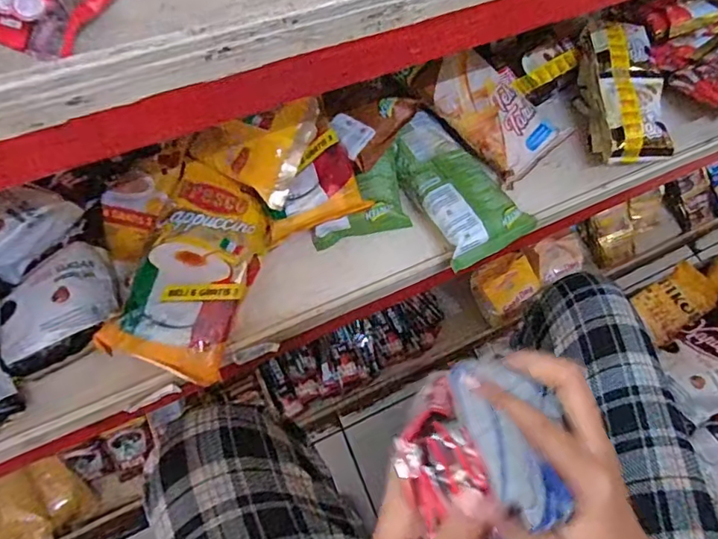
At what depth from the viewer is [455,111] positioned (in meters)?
0.676

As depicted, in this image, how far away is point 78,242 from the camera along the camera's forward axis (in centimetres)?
63.4

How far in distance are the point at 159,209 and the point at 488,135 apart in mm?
412

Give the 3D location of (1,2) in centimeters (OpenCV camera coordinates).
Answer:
(-18.2, -14.0, 29.5)

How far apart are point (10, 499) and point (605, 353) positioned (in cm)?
91.4

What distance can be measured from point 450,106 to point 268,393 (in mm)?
592

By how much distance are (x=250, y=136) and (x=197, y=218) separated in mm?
107

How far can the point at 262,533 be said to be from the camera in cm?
46.9

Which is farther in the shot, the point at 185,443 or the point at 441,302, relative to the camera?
the point at 441,302

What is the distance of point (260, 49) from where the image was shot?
0.970 feet

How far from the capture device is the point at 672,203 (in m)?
1.101

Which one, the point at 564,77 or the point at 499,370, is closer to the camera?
the point at 499,370

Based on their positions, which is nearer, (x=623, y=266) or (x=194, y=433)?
(x=194, y=433)

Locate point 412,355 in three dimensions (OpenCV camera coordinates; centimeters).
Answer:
(10.9, 16.1, 102.8)

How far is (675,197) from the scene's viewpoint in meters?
1.094

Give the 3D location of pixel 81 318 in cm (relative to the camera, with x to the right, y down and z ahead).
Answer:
(-27.5, 4.6, 59.9)

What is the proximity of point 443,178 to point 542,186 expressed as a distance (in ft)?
0.564

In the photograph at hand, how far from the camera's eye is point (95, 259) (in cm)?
63.4

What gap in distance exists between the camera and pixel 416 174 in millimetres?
658

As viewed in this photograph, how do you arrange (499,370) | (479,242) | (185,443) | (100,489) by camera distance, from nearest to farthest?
(499,370) → (185,443) → (479,242) → (100,489)

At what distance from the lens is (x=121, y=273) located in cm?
69.4

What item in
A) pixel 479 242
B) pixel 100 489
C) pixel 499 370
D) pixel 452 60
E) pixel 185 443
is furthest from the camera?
pixel 100 489

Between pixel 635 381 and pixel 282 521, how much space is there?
0.341 meters
